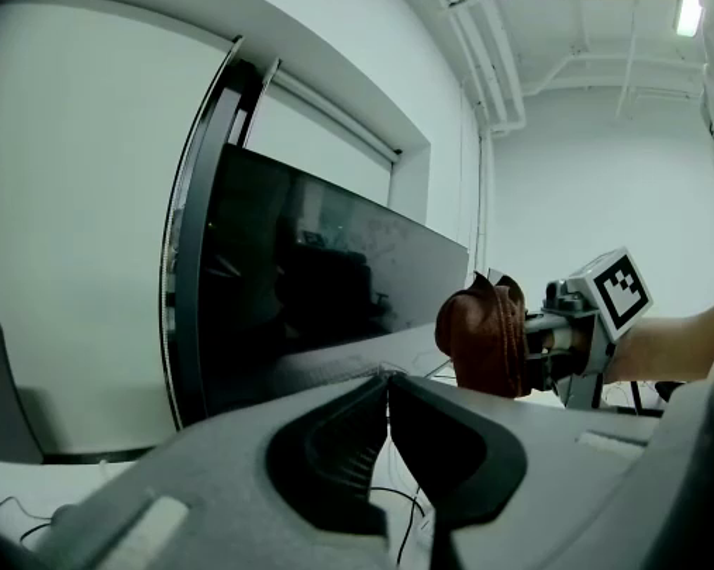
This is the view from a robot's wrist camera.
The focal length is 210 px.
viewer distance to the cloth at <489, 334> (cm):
15.2
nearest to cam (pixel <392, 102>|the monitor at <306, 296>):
monitor at <306, 296>
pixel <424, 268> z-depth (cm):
40.2
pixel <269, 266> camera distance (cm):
20.4
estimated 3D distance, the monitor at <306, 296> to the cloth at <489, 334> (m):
0.188
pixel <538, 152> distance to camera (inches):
55.7
